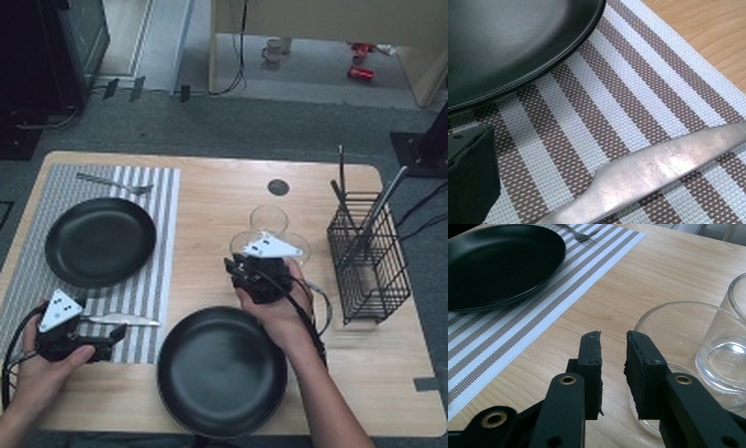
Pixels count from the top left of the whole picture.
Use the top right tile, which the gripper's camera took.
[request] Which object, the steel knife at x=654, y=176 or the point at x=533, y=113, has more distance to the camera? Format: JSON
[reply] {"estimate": "point at x=533, y=113"}
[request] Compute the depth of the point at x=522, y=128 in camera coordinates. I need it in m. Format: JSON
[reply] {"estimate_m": 0.146}
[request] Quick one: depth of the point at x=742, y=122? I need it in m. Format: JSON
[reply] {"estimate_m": 0.151}
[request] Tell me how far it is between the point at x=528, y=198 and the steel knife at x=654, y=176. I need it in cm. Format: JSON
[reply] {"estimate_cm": 5.4}
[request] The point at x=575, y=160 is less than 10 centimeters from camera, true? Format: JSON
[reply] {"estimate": false}
